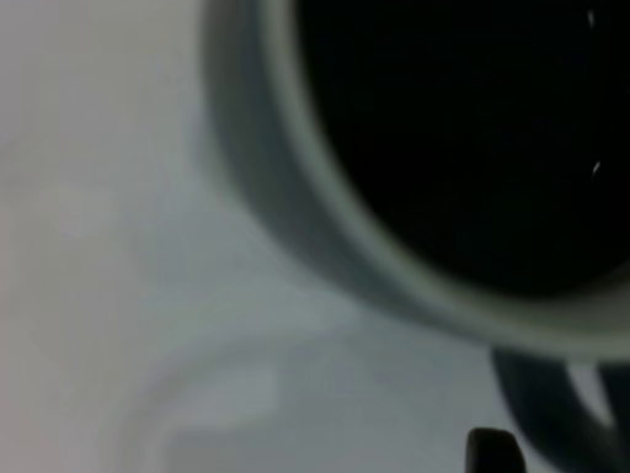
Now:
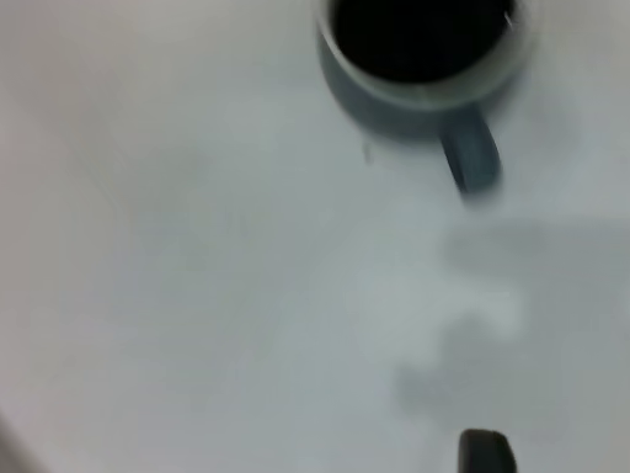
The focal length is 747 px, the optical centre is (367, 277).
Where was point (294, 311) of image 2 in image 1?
out of view
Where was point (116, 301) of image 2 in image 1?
out of view
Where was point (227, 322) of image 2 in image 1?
out of view
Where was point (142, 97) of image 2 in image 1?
out of view
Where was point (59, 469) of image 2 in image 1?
out of view
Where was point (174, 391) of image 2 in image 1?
out of view
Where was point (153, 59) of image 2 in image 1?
out of view
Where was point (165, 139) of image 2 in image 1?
out of view
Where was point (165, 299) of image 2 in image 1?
out of view
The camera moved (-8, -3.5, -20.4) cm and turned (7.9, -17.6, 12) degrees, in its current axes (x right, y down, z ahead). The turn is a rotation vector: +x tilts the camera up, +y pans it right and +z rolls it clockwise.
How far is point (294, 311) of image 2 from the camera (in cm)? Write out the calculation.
Same point in image 1: out of view, so can't triangulate
Depth ≈ 39.3 cm
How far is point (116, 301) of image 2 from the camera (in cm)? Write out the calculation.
Same point in image 1: out of view, so can't triangulate
Depth ≈ 39.9 cm
